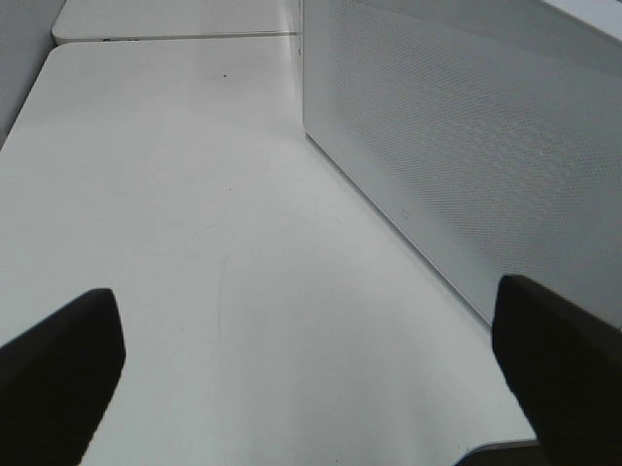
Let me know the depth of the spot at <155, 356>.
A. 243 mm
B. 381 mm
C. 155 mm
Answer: B
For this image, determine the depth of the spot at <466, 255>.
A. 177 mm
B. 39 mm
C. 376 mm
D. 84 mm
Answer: C
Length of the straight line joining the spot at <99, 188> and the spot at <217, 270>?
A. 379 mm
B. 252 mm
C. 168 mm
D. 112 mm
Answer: C
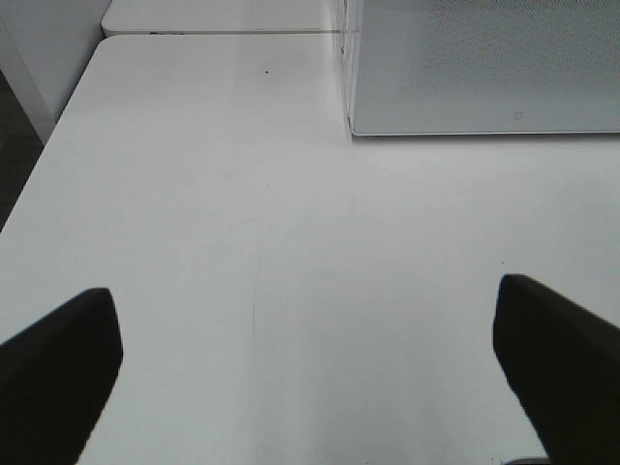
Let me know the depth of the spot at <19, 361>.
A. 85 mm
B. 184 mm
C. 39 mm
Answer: A
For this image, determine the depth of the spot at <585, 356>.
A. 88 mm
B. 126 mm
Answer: A
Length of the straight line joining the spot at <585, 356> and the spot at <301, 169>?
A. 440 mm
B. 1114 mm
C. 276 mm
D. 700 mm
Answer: A
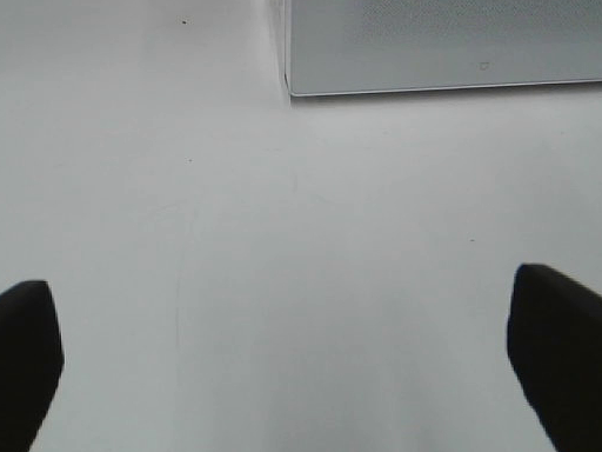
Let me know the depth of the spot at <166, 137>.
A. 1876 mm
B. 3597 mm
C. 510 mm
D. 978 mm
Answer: C
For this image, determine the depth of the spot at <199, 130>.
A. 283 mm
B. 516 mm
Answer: B
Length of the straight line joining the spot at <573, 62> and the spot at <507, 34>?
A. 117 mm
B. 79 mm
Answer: B
